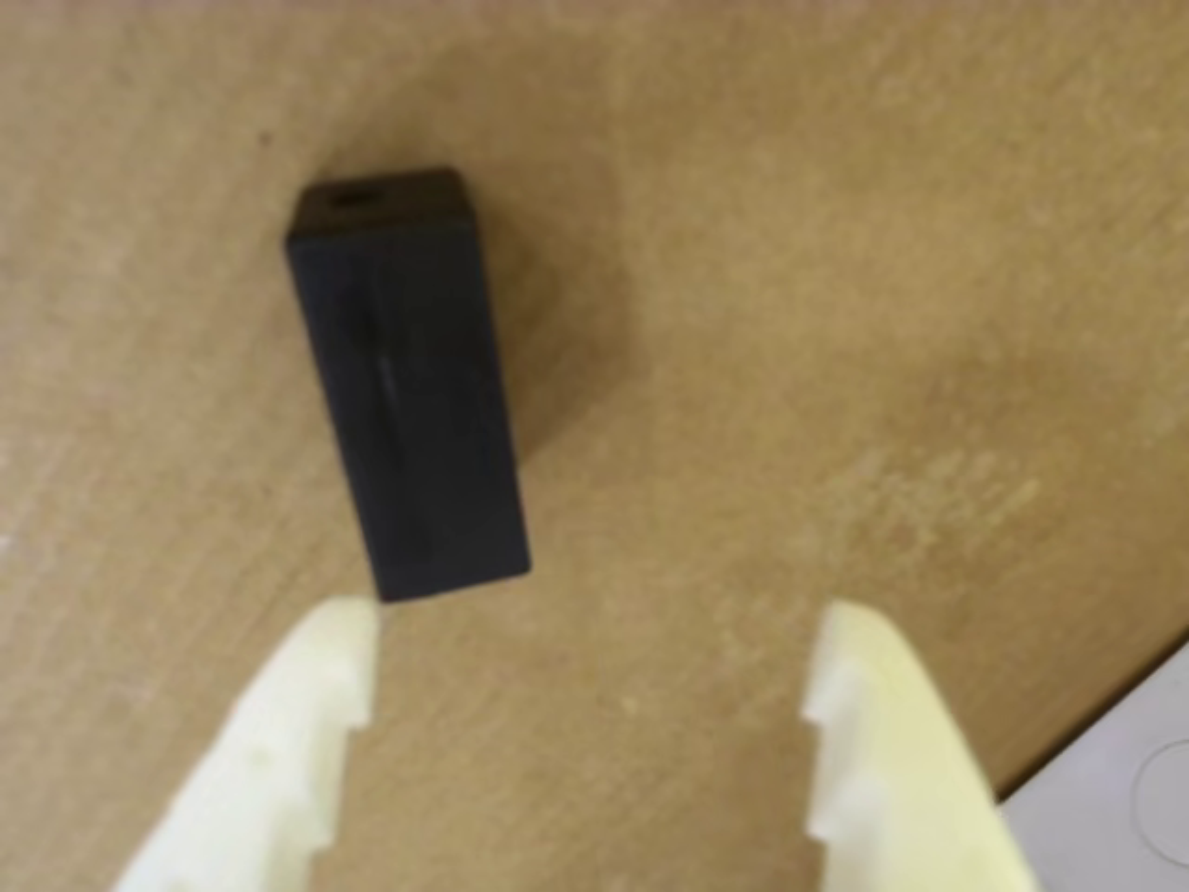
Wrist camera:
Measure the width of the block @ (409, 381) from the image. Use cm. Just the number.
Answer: 1.6
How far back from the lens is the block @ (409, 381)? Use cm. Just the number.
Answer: 14.7
